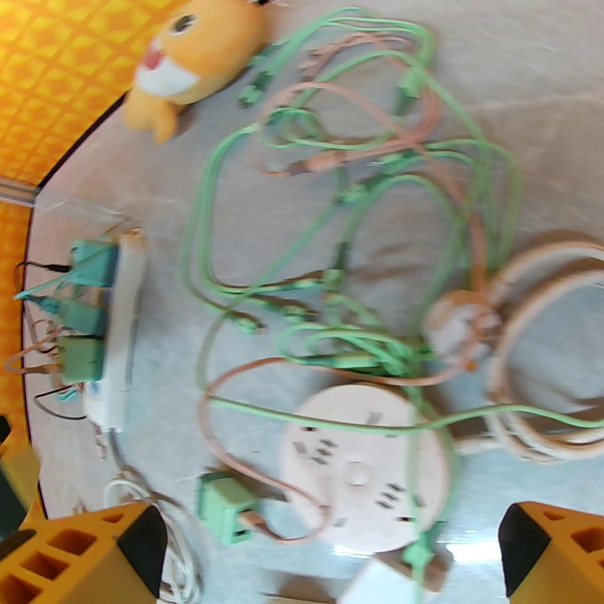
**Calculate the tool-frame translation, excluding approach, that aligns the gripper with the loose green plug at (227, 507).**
The alignment correction needed for the loose green plug at (227, 507) in the gripper's own frame is 6.5 centimeters left and 13.9 centimeters down.

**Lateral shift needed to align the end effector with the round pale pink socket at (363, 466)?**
The left/right gap between the gripper fingers and the round pale pink socket at (363, 466) measures 2.1 centimeters right.

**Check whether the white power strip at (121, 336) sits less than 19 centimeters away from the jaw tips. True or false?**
false

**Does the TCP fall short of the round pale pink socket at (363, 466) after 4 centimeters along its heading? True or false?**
true

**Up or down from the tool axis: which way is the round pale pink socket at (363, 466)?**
For pointing at the round pale pink socket at (363, 466), the required vertical shift in gripper coordinates is down.

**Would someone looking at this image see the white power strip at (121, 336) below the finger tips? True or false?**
False.

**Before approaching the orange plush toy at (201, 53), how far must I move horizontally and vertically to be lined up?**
Lining the jaws up with the orange plush toy at (201, 53) requires a translation of 9.8 centimeters left and 16.3 centimeters up.

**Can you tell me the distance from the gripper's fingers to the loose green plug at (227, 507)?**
Straight-line range from the fingertips to the loose green plug at (227, 507): 18.4 centimeters.

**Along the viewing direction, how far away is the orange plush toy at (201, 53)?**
As far as I can tell, the orange plush toy at (201, 53) is 24.9 centimeters from the camera.

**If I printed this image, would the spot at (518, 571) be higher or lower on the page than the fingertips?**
The spot at (518, 571) is lower in the image.

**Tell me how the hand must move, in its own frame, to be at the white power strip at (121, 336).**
The hand-frame displacement from the fingertips to the white power strip at (121, 336) is 19.3 centimeters left, 8.5 centimeters down and 24.3 centimeters forward.

